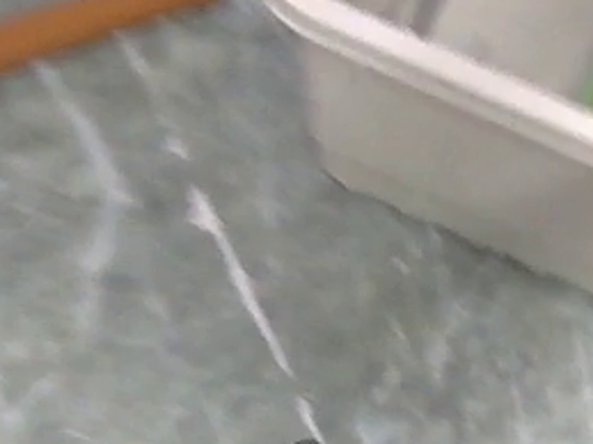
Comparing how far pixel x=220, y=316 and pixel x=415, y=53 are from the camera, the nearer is pixel x=415, y=53.
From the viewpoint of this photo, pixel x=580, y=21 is 536 mm away.
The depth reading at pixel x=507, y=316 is 460 mm.
